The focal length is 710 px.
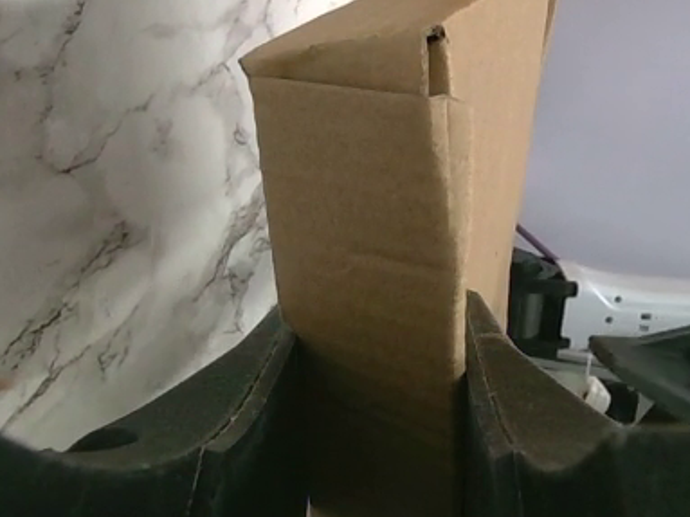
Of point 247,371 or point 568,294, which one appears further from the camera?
point 568,294

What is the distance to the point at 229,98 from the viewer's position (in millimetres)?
326

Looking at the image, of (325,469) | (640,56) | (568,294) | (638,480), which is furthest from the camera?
(640,56)

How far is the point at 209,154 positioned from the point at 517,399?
0.839ft

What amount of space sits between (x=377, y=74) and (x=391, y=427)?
0.052 m

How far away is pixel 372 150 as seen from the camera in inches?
3.40

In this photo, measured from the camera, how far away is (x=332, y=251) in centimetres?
9.6

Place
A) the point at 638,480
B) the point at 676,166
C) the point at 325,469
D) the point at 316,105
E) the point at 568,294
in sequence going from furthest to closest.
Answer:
1. the point at 676,166
2. the point at 568,294
3. the point at 325,469
4. the point at 316,105
5. the point at 638,480

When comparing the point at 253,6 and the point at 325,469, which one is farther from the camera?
the point at 253,6

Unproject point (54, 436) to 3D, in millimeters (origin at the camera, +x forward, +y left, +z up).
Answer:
(262, 101, -62)

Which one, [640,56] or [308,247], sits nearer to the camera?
[308,247]

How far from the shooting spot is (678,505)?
31 millimetres

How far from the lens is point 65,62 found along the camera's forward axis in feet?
0.756

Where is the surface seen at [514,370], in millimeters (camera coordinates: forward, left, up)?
(94, -23, -15)

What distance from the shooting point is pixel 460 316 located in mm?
94

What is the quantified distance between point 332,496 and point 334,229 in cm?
5.0

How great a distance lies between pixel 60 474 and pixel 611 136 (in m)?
0.823

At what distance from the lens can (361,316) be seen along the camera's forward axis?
0.099 meters

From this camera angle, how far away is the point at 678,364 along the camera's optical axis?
0.789 ft

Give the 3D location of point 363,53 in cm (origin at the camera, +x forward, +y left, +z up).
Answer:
(8.1, -0.2, 2.4)

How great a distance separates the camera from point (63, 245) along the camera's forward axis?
0.247 meters

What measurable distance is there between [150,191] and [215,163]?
47 mm

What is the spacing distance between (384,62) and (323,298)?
3.5cm
